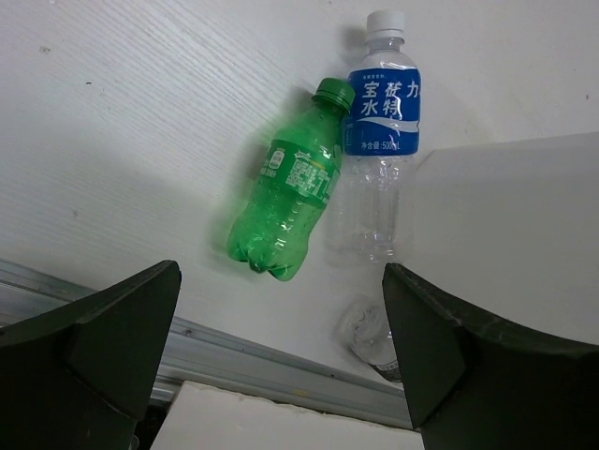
So is the green bottle at (x=286, y=209) further from the camera than 5.9 inches, would you say? Yes or no?
Answer: yes
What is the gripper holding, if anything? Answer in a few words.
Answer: Nothing
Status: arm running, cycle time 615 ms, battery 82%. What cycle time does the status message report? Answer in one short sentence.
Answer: The cycle time is 615 ms.
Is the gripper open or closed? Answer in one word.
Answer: Open
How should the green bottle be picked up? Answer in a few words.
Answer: Gently, around its middle
